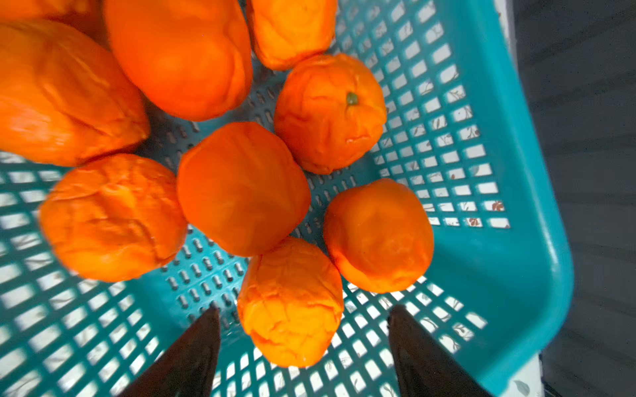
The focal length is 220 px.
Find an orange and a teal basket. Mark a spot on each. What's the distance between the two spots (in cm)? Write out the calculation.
Orange: at (290, 303), depth ~ 12.0 cm
Teal basket: at (84, 332), depth ~ 12.4 cm
Offset across the image ~ 11.7 cm
Depth offset = 12.4 - 12.0 = 0.4 cm
Straight-line distance = sqrt(offset across the image**2 + depth offset**2) = sqrt(11.7**2 + 0.4**2) = 11.7 cm
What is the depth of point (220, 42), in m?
0.111
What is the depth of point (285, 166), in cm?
12.5
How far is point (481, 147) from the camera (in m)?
0.119
